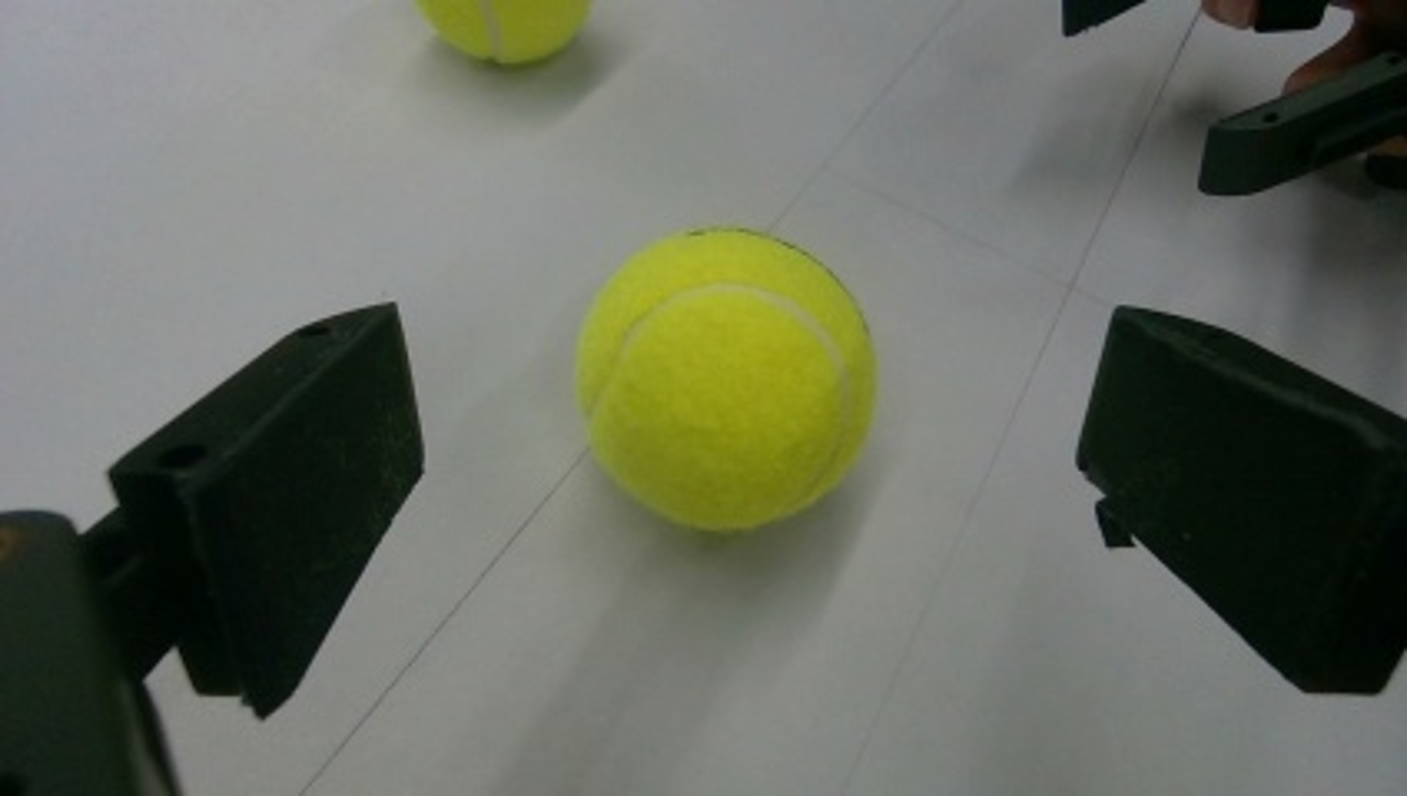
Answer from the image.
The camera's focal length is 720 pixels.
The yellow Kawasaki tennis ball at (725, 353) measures 6.1cm across.
